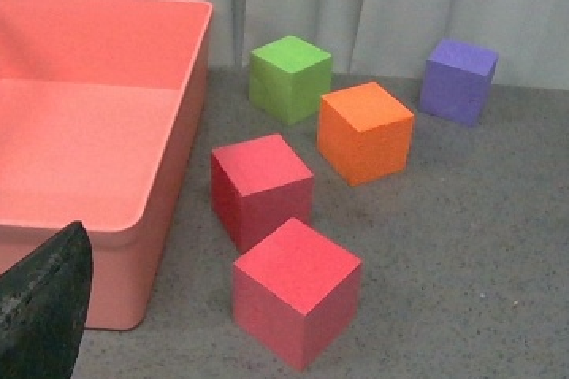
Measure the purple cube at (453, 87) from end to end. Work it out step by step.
Actual size ≈ 7.9 cm
Opposite edges: (445, 117), (467, 44)
Size in the image = sqrt((467 - 445)^2 + (117 - 44)^2) = 76 px
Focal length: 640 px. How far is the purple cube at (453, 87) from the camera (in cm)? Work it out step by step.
Depth = focal length * actual size / size in the image = 640 * 7.9 / 76 = 66.5 cm
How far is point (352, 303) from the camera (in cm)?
42.5
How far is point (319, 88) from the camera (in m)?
0.644
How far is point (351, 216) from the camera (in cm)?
52.8
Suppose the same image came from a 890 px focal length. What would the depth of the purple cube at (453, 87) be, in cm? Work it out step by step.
Depth = focal length * actual size / size in the image = 890 * 7.9 / 76 = 92.5 cm
